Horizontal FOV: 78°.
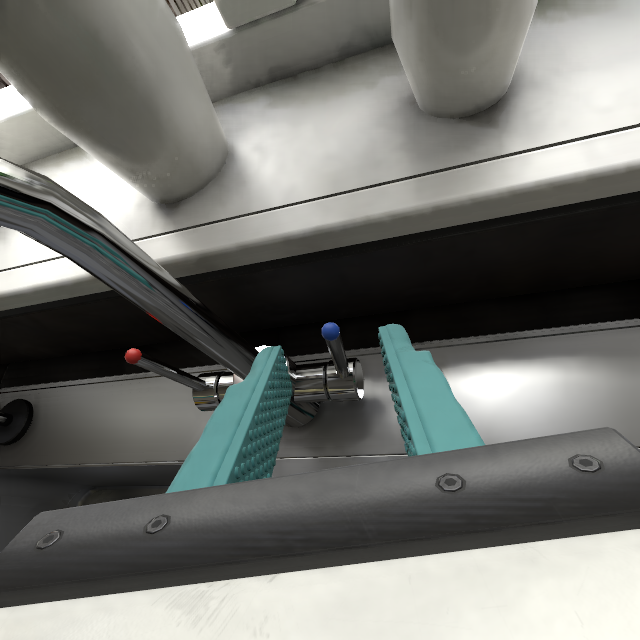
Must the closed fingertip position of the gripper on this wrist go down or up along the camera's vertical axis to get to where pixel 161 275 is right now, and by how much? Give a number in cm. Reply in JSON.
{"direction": "up", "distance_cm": 3.9}

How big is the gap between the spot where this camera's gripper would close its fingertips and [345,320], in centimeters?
19.7

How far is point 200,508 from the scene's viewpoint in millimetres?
70

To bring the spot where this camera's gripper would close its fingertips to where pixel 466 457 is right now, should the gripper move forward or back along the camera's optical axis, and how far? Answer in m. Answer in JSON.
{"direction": "back", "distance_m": 0.116}

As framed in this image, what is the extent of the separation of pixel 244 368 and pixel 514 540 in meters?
0.219

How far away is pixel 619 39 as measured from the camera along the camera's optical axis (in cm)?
24.3

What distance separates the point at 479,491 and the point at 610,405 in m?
0.283

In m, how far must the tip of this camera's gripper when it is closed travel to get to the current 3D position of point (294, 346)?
0.203

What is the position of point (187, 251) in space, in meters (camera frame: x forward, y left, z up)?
(0.280, 0.094, 0.048)

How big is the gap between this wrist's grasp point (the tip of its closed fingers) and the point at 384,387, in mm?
162

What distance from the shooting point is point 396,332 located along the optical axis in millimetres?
165

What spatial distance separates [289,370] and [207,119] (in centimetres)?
19.0

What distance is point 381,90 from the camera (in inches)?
11.57

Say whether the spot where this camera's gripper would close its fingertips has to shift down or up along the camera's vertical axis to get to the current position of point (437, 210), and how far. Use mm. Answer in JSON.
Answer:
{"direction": "up", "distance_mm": 83}

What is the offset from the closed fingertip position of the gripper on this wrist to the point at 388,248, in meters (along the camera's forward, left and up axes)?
(0.101, -0.043, 0.070)

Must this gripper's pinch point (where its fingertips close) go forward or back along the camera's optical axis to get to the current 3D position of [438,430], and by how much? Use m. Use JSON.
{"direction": "back", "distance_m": 0.090}

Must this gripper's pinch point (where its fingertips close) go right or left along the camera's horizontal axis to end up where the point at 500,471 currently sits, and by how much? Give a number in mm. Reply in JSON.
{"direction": "right", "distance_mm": 22}

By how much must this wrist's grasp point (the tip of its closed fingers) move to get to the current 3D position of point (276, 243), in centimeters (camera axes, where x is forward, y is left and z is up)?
(7.7, 3.5, 6.9)

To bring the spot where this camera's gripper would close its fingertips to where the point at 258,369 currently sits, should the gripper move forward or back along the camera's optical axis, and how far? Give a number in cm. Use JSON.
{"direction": "back", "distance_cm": 2.6}

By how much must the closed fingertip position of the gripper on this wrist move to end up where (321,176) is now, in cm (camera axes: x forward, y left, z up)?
(8.7, 0.6, 11.7)
